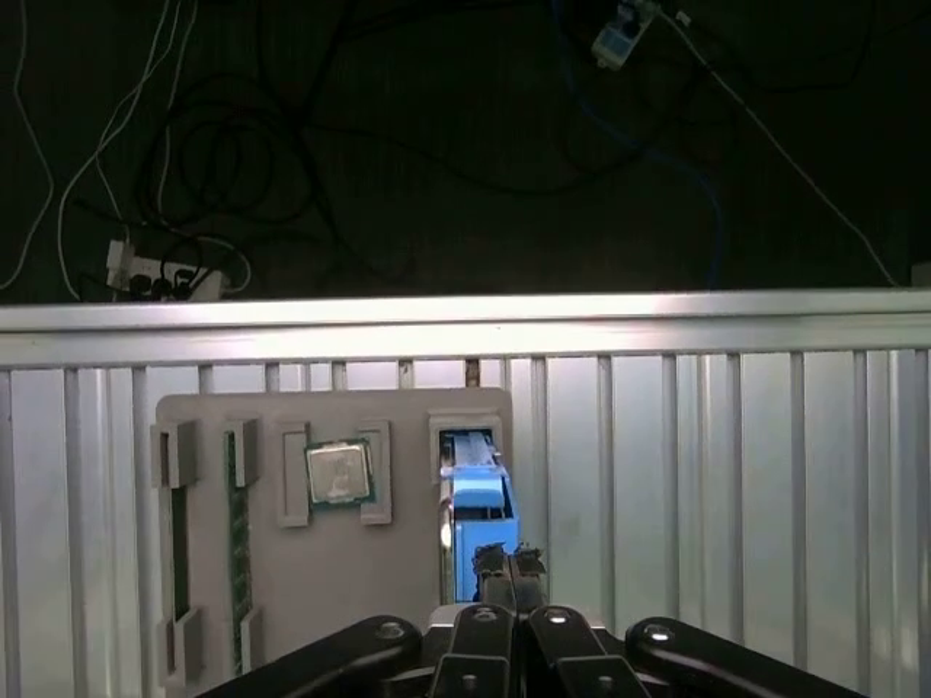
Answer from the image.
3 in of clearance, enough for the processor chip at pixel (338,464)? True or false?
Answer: True
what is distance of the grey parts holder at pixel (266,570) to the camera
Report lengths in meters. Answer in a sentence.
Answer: The estimated depth of the grey parts holder at pixel (266,570) from the camera is 0.332 m.
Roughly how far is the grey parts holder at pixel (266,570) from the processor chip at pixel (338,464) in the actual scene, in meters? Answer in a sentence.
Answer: The grey parts holder at pixel (266,570) and the processor chip at pixel (338,464) sit about 0.079 m from each other.
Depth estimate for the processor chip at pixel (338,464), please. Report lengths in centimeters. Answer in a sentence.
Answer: The estimated depth of the processor chip at pixel (338,464) from the camera is 32.1 cm.
